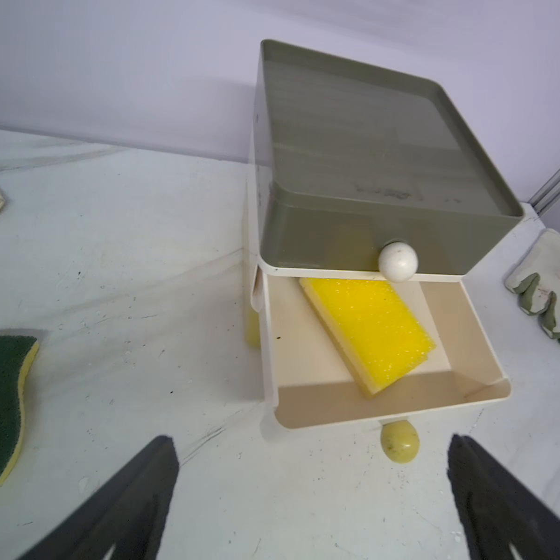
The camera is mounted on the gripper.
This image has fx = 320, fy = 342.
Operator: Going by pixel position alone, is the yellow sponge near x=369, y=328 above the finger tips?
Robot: yes
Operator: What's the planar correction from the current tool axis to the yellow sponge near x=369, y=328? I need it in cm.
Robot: 4.5cm to the right and 6.9cm down
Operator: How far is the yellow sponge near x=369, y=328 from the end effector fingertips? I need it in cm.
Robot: 17.6cm
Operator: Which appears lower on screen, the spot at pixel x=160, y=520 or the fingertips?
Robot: the spot at pixel x=160, y=520
